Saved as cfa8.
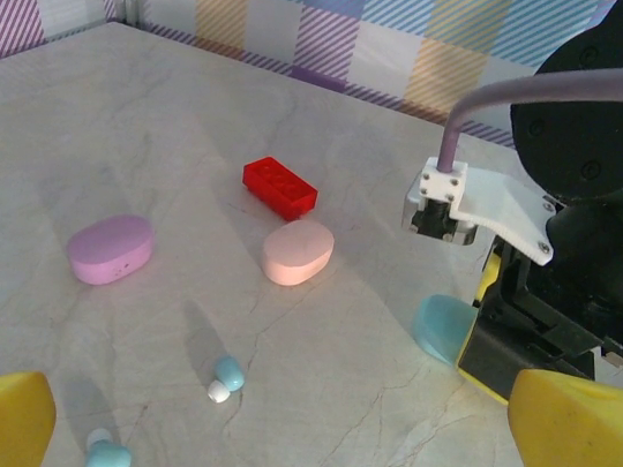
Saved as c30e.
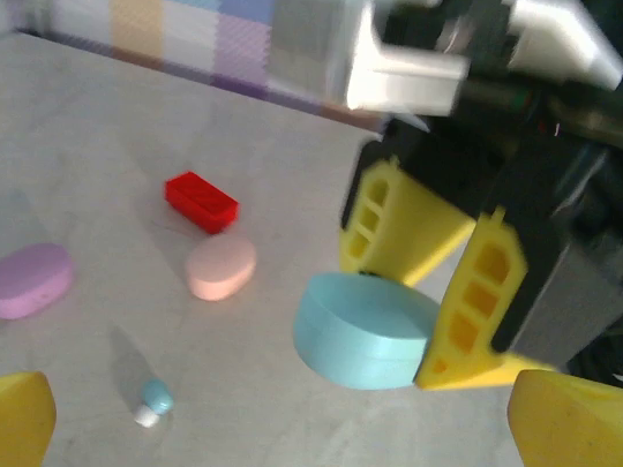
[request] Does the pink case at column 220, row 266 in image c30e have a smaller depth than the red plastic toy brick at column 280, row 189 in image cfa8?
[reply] yes
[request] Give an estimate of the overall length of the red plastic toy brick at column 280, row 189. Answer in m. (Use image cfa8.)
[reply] around 0.070 meters
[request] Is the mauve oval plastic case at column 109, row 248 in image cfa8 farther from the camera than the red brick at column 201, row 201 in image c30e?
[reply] no
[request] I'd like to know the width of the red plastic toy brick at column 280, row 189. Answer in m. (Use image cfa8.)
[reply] around 0.037 meters
